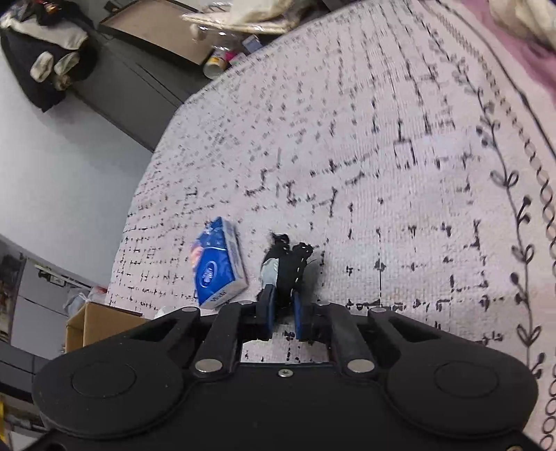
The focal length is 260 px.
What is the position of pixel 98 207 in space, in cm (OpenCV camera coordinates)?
(-103.4, -11.8, 115.8)

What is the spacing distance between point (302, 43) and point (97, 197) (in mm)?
1347

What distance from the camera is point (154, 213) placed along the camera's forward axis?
39.4 cm

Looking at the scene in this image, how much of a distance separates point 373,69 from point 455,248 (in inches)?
7.93

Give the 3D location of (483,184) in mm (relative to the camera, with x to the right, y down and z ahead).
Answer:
(118, -26, 120)

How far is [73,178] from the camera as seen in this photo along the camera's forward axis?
1028 millimetres

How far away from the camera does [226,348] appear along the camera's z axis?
0.212 feet

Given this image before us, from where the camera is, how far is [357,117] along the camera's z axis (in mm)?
203

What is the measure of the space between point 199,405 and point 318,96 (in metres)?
0.289

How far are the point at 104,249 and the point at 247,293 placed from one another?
1.353m

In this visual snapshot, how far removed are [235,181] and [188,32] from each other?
30.14 inches

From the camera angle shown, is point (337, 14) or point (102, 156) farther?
point (102, 156)

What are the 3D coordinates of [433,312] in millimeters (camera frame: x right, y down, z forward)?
(77, 43, 114)

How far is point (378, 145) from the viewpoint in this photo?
6.91 inches

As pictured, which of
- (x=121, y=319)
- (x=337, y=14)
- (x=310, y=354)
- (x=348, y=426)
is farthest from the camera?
(x=337, y=14)

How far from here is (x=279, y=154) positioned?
250 millimetres

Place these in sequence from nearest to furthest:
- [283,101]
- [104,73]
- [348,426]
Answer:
[348,426], [283,101], [104,73]

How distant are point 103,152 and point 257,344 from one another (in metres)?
1.565

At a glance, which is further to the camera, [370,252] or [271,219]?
[271,219]

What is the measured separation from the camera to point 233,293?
0.206m

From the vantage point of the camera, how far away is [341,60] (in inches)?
10.45

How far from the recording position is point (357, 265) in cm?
14.9

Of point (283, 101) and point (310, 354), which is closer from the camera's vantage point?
point (310, 354)
